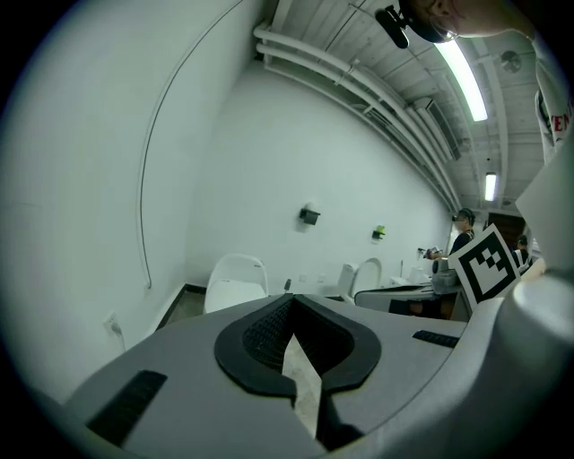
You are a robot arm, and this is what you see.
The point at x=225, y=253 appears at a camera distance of 119.4 cm.
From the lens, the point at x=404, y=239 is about 183.1 cm away.
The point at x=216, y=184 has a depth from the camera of 106.1 cm.
